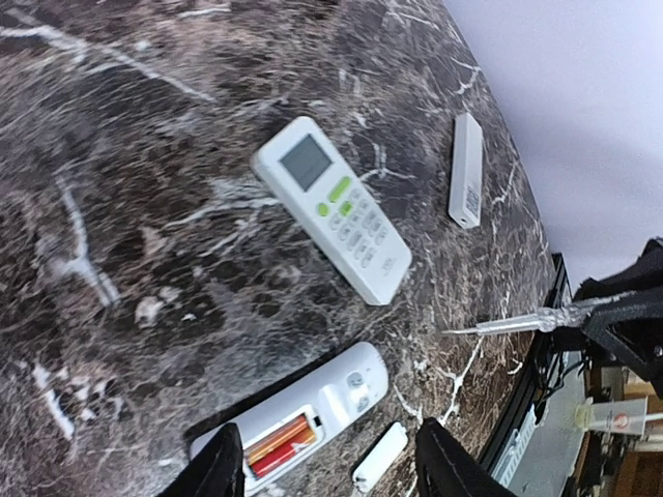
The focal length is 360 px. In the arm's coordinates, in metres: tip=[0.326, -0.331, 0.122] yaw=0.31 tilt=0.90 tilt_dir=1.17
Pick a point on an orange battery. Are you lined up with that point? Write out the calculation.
Orange battery: pixel (293, 445)
Spot straight below the gripper: (202, 385)
Error right in the picture ≈ 0.044 m
Error up in the picture ≈ -0.036 m
Picture right, in the arm's axes = (cos(yaw), sin(yaw)) = (cos(0.31), sin(0.31)) = (0.952, 0.305)
Picture up, in the arm's axes = (-sin(yaw), cos(yaw)) = (-0.305, 0.952)
Move = error right · picture right + error up · picture up = 0.044 · (0.952, 0.305) + (-0.036) · (-0.305, 0.952) = (0.053, -0.021) m
Goal = tip + move = (0.326, -0.331) + (0.053, -0.021) = (0.379, -0.352) m
Length of the move = √(0.053² + (-0.021)²) = 0.057 m
Lined up (within 0.02 m)? 0.057 ≥ 0.02, so no
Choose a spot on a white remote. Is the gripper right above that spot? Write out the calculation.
White remote: pixel (300, 165)
Spot straight below the gripper: (202, 385)
Error right in the picture ≈ 0.052 m
Error up in the picture ≈ 0.132 m
Picture right, in the arm's axes = (cos(yaw), sin(yaw)) = (cos(0.31), sin(0.31)) = (0.952, 0.305)
Picture up, in the arm's axes = (-sin(yaw), cos(yaw)) = (-0.305, 0.952)
Move = error right · picture right + error up · picture up = 0.052 · (0.952, 0.305) + 0.132 · (-0.305, 0.952) = (0.009, 0.142) m
Goal = tip + move = (0.326, -0.331) + (0.009, 0.142) = (0.335, -0.189) m
Length of the move = √(0.009² + 0.142²) = 0.142 m
Lined up (within 0.02 m)? 0.142 ≥ 0.02, so no
